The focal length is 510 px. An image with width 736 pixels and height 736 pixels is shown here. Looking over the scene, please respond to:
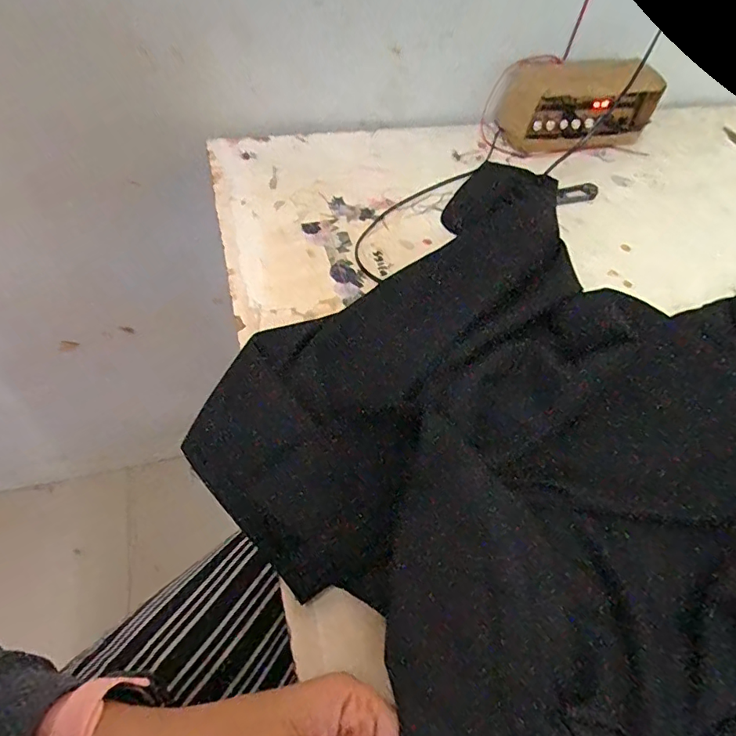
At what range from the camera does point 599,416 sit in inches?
15.58

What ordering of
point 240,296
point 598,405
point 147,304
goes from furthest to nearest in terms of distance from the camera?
point 147,304
point 240,296
point 598,405

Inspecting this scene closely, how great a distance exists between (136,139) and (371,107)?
34.8 centimetres

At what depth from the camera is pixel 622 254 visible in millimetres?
547

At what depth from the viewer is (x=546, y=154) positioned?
61.8 centimetres

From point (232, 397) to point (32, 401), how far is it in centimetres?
73.8

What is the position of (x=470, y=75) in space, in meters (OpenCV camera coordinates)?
(0.129, -0.369, 0.643)

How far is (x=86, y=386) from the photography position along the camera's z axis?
37.45 inches

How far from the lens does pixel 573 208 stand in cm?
57.8

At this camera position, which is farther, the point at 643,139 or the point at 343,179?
the point at 643,139

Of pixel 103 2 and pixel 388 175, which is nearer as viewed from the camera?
pixel 103 2

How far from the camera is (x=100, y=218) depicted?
695mm

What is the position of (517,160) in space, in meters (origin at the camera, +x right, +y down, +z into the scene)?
(0.182, -0.252, 0.620)

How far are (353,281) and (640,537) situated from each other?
1.029 feet

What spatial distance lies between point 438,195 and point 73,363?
70.2cm

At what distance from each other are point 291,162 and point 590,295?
35.4 cm

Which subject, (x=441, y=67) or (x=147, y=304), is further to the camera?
(x=147, y=304)

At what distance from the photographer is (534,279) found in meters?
0.453

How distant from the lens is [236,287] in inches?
18.65

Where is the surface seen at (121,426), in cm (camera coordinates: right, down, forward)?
(-51.6, 12.2, 106.7)

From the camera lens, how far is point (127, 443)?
3.626 feet

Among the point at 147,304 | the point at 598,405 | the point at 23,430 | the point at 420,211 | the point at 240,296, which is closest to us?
the point at 598,405

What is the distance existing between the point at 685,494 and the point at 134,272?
79.0 centimetres
